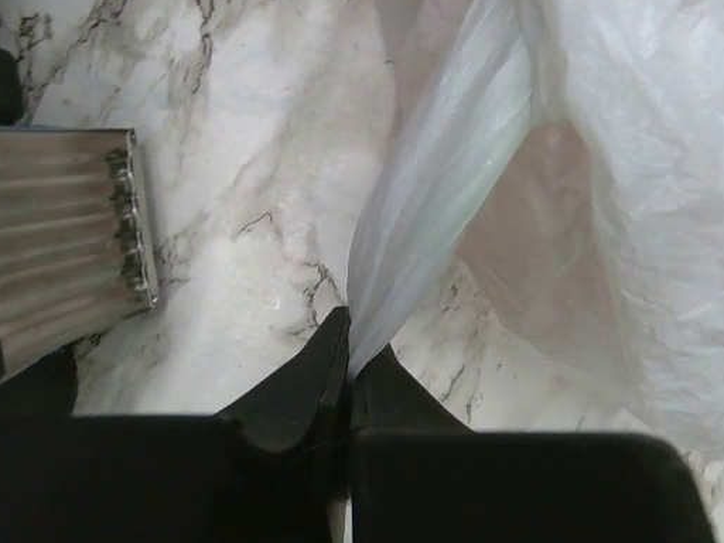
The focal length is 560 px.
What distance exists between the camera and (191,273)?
21.5 centimetres

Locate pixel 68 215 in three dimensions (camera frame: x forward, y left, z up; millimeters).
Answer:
(174, 92, 18)

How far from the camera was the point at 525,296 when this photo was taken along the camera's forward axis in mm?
184

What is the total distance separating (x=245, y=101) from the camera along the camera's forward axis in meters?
0.200

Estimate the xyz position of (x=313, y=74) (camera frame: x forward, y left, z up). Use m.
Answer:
(0.196, 0.017, 0.070)

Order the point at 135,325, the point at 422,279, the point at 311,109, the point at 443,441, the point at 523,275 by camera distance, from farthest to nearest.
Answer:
the point at 135,325 → the point at 311,109 → the point at 523,275 → the point at 422,279 → the point at 443,441

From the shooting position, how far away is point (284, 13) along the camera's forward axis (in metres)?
0.192

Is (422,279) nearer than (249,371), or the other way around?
(422,279)

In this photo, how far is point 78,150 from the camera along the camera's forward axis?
176 mm

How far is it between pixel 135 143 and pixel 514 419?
0.584 ft

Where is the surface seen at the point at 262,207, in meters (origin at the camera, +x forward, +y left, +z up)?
(0.208, 0.037, 0.024)

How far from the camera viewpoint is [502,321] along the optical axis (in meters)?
0.209

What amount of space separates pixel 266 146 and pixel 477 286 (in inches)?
3.72

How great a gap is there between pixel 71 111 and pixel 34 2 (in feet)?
0.126

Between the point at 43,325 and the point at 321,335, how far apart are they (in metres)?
0.095

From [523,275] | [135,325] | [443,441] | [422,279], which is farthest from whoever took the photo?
[135,325]

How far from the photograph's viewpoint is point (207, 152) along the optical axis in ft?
0.670

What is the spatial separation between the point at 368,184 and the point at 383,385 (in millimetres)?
122

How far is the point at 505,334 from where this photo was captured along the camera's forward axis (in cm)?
21.5

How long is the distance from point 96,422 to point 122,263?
0.175 metres

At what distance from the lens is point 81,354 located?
224mm

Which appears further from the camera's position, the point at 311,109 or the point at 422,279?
the point at 311,109

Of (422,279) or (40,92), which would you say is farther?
(40,92)
